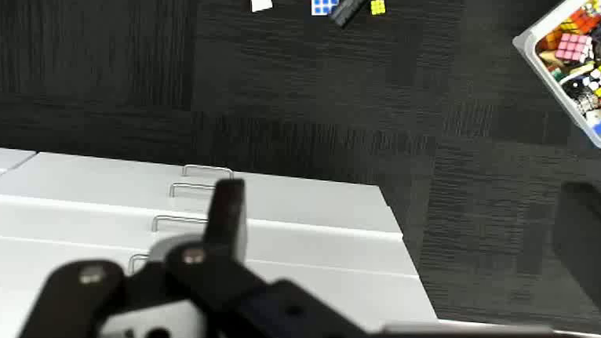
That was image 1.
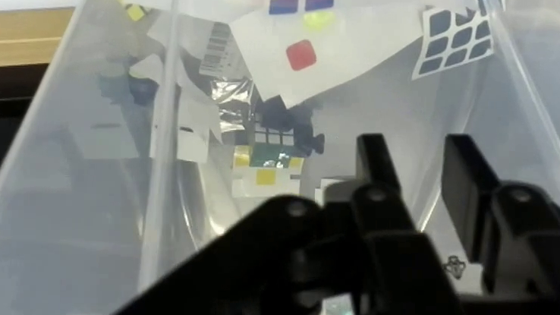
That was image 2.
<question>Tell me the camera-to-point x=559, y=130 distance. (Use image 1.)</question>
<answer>1.5 m</answer>
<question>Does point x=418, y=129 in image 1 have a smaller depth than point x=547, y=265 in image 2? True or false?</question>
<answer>false</answer>
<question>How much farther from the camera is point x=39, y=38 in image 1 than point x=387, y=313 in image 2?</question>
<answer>1.3 m</answer>
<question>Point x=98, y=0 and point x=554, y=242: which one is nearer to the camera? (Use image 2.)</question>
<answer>point x=554, y=242</answer>
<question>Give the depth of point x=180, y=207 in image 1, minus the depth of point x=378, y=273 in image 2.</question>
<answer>1.0 m</answer>
